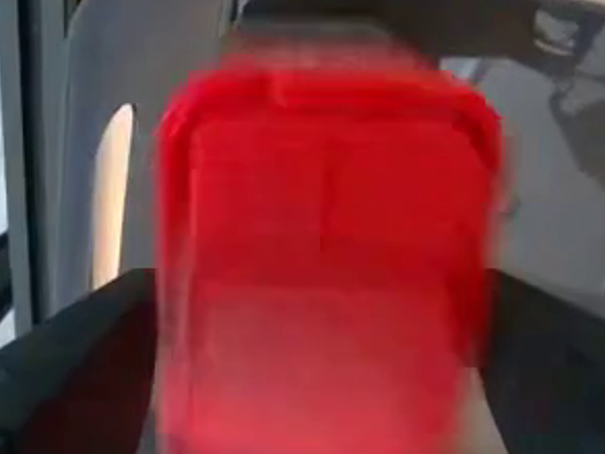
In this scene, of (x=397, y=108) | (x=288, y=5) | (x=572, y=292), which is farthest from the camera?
(x=572, y=292)

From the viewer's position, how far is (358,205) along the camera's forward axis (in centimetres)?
7.8

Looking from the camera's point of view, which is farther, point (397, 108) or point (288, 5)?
point (288, 5)

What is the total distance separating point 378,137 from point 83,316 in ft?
0.137

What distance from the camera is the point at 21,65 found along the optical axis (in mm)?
166

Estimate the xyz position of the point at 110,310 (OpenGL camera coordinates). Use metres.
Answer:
(-0.024, -0.011, -0.084)

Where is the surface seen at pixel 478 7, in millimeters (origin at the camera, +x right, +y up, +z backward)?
(42, 54, -162)

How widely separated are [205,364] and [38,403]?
0.083ft

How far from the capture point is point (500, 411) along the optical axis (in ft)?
0.337

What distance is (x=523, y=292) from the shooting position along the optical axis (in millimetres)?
97

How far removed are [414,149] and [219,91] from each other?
0.023 meters

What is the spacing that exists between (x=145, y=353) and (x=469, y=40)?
117mm

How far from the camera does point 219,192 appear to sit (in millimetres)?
76

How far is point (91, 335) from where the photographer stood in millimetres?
77

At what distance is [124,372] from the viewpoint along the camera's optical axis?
0.084 metres

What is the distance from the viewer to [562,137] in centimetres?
17.9

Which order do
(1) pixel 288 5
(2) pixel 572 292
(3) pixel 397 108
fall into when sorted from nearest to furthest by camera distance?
1. (3) pixel 397 108
2. (1) pixel 288 5
3. (2) pixel 572 292

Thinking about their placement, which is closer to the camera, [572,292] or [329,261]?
[329,261]

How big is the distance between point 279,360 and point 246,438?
0.041 ft

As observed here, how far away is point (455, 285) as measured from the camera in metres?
0.082

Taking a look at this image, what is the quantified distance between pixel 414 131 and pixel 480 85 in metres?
0.107

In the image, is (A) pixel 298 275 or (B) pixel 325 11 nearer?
(A) pixel 298 275

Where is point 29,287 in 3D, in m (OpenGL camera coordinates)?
(-0.087, -0.019, -0.209)
